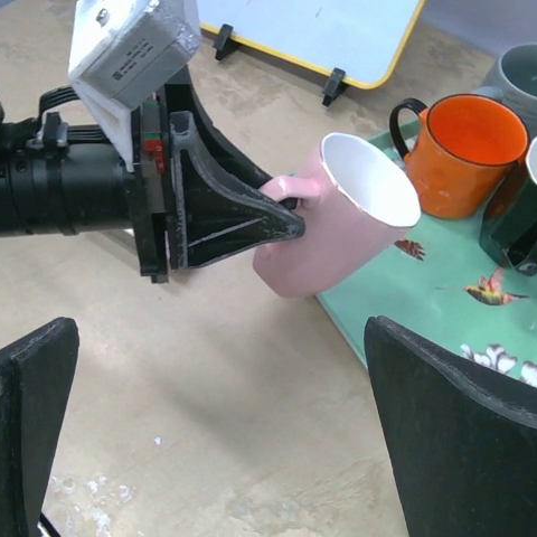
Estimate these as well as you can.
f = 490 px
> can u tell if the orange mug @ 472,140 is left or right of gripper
Easy: right.
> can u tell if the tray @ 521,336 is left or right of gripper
Easy: right.
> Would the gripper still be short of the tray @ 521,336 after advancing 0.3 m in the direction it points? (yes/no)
no
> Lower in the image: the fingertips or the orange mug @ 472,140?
In the image, the fingertips appear lower than the orange mug @ 472,140.
